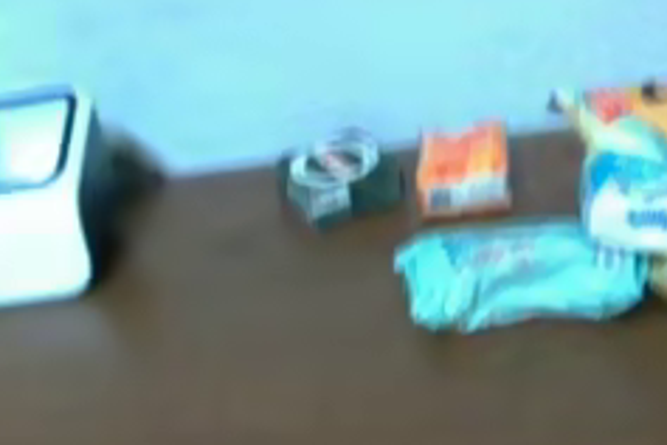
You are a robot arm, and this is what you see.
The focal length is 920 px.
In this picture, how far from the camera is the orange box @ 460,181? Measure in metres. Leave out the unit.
0.492
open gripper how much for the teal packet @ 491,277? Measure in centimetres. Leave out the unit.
4.6
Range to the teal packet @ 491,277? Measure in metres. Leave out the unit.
0.417
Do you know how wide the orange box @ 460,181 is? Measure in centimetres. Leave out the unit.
4.9
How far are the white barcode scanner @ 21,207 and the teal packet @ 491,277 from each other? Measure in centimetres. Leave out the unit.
25.5
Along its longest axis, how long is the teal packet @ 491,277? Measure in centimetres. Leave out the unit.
10.7
